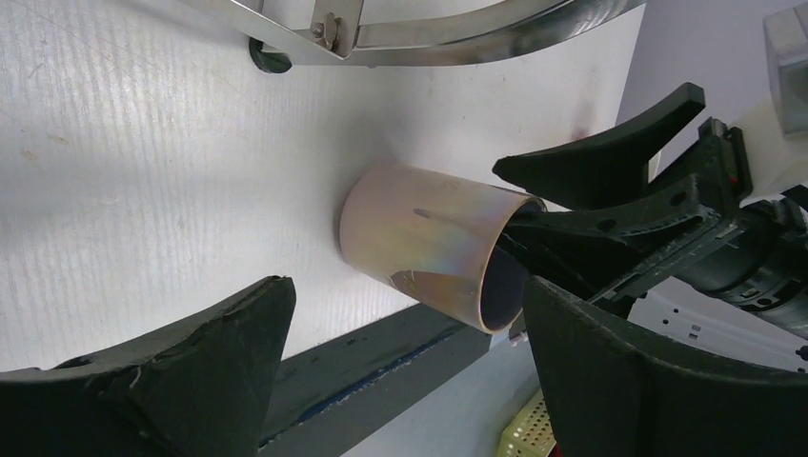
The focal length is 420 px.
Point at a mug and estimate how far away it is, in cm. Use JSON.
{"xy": [430, 243], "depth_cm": 23.3}
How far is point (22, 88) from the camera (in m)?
0.14
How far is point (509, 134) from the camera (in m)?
0.44
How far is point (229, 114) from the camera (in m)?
0.20
